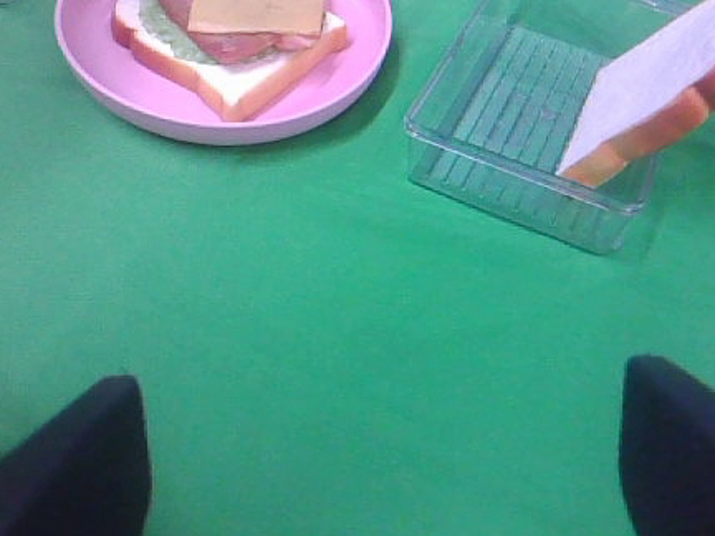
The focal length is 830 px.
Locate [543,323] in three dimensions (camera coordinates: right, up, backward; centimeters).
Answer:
(9.5, -2.8, -42.3)

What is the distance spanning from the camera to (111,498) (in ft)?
0.349

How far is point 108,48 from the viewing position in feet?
1.671

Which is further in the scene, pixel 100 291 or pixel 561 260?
pixel 561 260

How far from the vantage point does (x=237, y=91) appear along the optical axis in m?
0.475

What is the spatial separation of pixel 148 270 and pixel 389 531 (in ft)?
0.577

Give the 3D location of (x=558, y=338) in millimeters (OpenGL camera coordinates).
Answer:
(101, -35, -418)

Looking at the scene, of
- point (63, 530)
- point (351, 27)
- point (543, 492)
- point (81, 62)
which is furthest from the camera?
point (351, 27)

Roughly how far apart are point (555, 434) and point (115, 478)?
0.309 m

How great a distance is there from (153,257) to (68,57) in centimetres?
13.1

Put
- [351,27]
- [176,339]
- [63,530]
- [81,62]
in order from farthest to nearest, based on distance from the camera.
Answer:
[351,27]
[81,62]
[176,339]
[63,530]

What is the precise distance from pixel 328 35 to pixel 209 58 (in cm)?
7.9

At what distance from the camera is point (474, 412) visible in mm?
391

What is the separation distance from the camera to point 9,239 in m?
0.430

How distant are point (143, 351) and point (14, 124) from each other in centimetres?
17.4

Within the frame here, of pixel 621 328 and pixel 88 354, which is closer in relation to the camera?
pixel 88 354

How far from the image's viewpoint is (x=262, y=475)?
36.7 centimetres

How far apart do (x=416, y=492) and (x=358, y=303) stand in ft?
0.325

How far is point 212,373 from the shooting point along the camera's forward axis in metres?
0.393

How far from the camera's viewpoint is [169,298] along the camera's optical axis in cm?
41.5

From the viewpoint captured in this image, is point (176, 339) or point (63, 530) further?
point (176, 339)

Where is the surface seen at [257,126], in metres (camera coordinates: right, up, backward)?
(-0.055, 0.078, -0.454)

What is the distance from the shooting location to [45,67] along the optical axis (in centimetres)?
50.6
